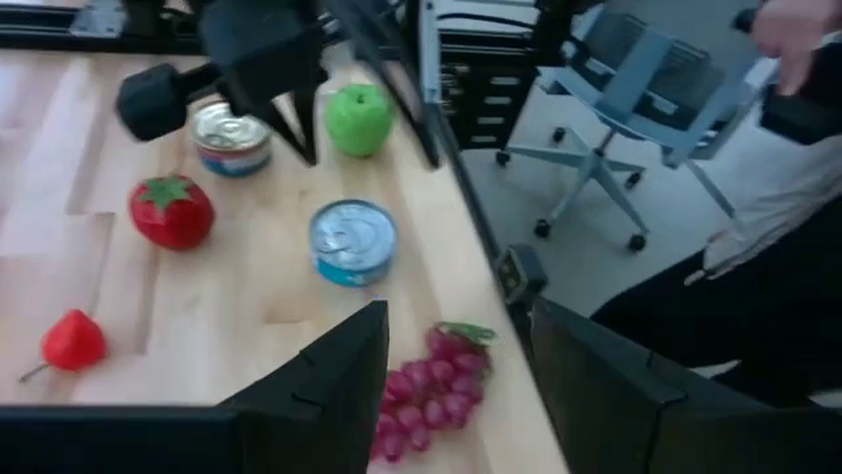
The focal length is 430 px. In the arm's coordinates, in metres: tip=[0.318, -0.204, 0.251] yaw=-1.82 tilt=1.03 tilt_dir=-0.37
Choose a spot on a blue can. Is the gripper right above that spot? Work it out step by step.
Blue can: at (351, 242)
Spot straight below the gripper: below the image
Gap right in the image ≈ -0.037 m
Gap up in the image ≈ 0.197 m
Image right, in the arm's axes = (cos(yaw), sin(yaw)) = (cos(-1.82), sin(-1.82)) = (-0.247, -0.969)
Image up, in the arm's axes = (-sin(yaw), cos(yaw)) = (0.969, -0.247)
Move = gap right · image right + gap up · image up = -0.037 · (-0.247, -0.969) + 0.197 · (0.969, -0.247) = (0.200, -0.013) m
Goal = tip + move = (0.318, -0.204) + (0.200, -0.013) = (0.518, -0.217) m
Length of the move = √(0.200² + (-0.013)²) = 0.200 m
Lined up (within 0.02 m)? 0.200 ≥ 0.02, so no
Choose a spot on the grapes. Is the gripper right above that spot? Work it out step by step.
Grapes: at (434, 393)
Spot straight below the gripper: below the image
Gap right in the image ≈ 0.040 m
Gap up in the image ≈ 0.058 m
Image right, in the arm's axes = (cos(yaw), sin(yaw)) = (cos(-1.82), sin(-1.82)) = (-0.247, -0.969)
Image up, in the arm's axes = (-sin(yaw), cos(yaw)) = (0.969, -0.247)
Move = gap right · image right + gap up · image up = 0.040 · (-0.247, -0.969) + 0.058 · (0.969, -0.247) = (0.046, -0.053) m
Goal = tip + move = (0.318, -0.204) + (0.046, -0.053) = (0.364, -0.257) m
Length of the move = √(0.046² + (-0.053)²) = 0.070 m
Lined up (within 0.02 m)? 0.070 ≥ 0.02, so no
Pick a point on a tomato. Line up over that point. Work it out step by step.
Tomato: at (173, 212)
Spot straight below the gripper: below the image
Gap right in the image ≈ -0.189 m
Gap up in the image ≈ 0.188 m
Image right, in the arm's axes = (cos(yaw), sin(yaw)) = (cos(-1.82), sin(-1.82)) = (-0.247, -0.969)
Image up, in the arm's axes = (-sin(yaw), cos(yaw)) = (0.969, -0.247)
Move = gap right · image right + gap up · image up = -0.189 · (-0.247, -0.969) + 0.188 · (0.969, -0.247) = (0.229, 0.137) m
Goal = tip + move = (0.318, -0.204) + (0.229, 0.137) = (0.547, -0.067) m
Length of the move = √(0.229² + 0.137²) = 0.267 m
Lined up before moving (within 0.02 m)? 0.267 ≥ 0.02, so no
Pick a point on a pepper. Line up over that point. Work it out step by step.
Pepper: at (75, 341)
Spot straight below the gripper: below the image
Gap right in the image ≈ -0.224 m
Gap up in the image ≈ 0.079 m
Image right, in the arm's axes = (cos(yaw), sin(yaw)) = (cos(-1.82), sin(-1.82)) = (-0.247, -0.969)
Image up, in the arm's axes = (-sin(yaw), cos(yaw)) = (0.969, -0.247)
Move = gap right · image right + gap up · image up = -0.224 · (-0.247, -0.969) + 0.079 · (0.969, -0.247) = (0.132, 0.198) m
Goal = tip + move = (0.318, -0.204) + (0.132, 0.198) = (0.450, -0.006) m
Length of the move = √(0.132² + 0.198²) = 0.238 m
Lined up before moving (within 0.02 m)? 0.238 ≥ 0.02, so no
